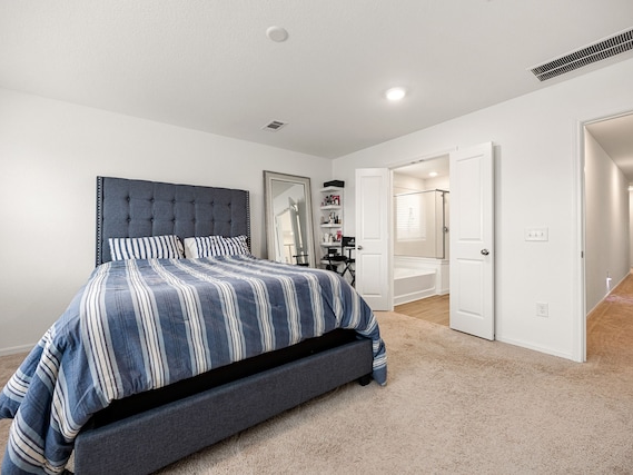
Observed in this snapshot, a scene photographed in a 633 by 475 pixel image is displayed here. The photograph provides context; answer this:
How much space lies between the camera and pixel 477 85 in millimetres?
2596

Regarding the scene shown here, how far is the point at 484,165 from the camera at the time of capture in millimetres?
2965

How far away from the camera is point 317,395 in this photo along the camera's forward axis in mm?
1802

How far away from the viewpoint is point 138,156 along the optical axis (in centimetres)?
334

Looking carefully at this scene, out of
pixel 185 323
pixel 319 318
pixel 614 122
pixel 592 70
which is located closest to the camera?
pixel 185 323

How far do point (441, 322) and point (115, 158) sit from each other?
423 centimetres

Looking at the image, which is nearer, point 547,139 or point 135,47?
point 135,47

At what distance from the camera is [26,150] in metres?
2.77

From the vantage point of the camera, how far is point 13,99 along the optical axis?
2.72 m

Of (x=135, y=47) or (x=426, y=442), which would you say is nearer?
(x=426, y=442)

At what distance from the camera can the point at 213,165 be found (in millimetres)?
3854

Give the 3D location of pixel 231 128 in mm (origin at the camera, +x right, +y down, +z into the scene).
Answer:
(-1066, -1378, 3668)

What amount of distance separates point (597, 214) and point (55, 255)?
662 cm

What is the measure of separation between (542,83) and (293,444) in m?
3.41

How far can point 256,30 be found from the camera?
192cm

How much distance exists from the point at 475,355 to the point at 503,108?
2442 millimetres

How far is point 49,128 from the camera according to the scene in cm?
287

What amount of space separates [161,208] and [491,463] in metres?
3.54

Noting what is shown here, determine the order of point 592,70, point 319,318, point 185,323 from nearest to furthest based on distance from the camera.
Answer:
point 185,323, point 319,318, point 592,70

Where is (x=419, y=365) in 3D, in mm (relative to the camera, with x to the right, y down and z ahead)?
(857, 1057, 2382)

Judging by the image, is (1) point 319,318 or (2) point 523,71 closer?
(1) point 319,318

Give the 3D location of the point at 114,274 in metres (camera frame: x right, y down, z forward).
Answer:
(-1.50, 0.27, 2.17)

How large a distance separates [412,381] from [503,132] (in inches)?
101
